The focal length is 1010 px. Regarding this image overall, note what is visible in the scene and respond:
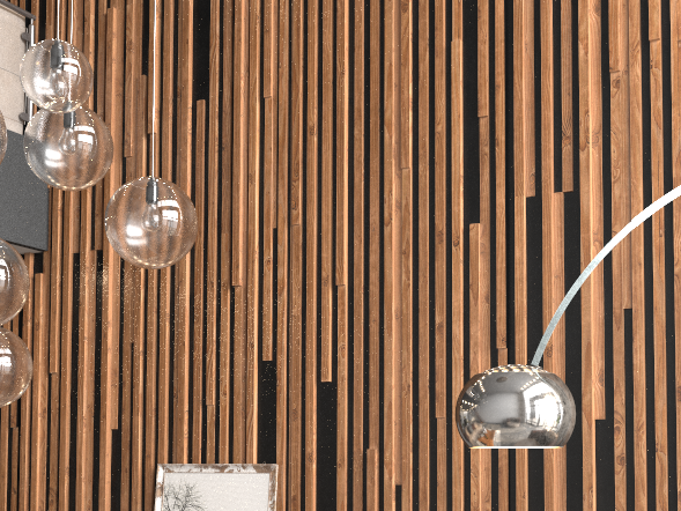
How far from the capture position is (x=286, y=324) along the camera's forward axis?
4.96 metres

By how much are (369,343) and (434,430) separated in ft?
1.73

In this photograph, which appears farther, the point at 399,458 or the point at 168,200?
the point at 399,458

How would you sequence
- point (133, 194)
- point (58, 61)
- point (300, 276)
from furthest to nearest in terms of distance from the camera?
point (300, 276), point (133, 194), point (58, 61)

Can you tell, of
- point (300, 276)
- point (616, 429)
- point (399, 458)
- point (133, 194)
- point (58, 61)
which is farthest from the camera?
point (300, 276)

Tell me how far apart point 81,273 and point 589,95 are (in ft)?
9.42

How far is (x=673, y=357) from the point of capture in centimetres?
403

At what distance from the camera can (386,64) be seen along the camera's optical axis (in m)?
4.91

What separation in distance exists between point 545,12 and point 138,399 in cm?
275

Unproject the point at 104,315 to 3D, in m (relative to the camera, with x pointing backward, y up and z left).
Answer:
(-5.50, -0.32, 1.26)

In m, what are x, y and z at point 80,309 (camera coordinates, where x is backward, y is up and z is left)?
(-5.60, -0.30, 1.41)

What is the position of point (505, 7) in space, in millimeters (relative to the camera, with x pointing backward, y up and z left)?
(-4686, 1088, -739)

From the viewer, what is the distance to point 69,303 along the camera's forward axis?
5665 mm

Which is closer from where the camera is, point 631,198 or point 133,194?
point 133,194

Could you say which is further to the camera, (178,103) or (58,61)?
(178,103)

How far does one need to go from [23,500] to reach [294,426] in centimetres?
180

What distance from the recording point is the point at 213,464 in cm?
498

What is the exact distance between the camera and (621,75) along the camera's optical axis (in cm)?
435

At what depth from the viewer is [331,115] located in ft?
16.5

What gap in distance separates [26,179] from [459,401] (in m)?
3.81

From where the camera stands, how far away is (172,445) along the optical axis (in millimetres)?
5178

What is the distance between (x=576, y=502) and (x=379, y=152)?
1873 millimetres

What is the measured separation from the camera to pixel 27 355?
290 centimetres
